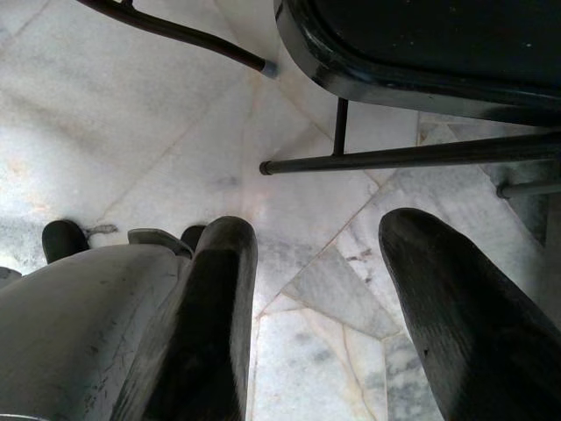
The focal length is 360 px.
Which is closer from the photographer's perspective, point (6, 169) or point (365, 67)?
point (365, 67)

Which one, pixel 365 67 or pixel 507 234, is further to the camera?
pixel 507 234

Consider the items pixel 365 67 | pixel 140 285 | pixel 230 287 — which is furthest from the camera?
pixel 365 67

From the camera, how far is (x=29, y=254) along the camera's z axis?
0.61 meters

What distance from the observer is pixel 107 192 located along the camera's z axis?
61.0 centimetres

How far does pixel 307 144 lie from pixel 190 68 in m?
0.24

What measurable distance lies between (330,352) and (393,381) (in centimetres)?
13.4

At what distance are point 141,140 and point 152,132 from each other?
24 millimetres

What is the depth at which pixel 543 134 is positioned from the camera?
0.29 m

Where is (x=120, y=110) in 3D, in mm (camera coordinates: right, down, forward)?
(-274, -165, 605)

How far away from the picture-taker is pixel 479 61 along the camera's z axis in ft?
0.71

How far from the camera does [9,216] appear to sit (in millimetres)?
602

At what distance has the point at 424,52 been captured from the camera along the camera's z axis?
0.697 ft

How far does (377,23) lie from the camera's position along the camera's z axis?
0.21 metres

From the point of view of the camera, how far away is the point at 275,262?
2.106ft

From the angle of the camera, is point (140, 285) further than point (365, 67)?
No

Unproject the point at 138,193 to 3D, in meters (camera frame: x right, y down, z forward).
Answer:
(-0.247, -0.023, 0.613)

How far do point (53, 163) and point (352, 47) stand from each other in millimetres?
584

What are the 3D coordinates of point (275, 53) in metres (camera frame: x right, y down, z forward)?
(-0.009, -0.265, 0.615)

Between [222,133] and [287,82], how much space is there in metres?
0.15

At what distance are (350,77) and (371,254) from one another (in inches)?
19.08

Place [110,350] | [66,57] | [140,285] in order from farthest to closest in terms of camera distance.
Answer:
1. [66,57]
2. [140,285]
3. [110,350]

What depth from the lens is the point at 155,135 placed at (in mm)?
611
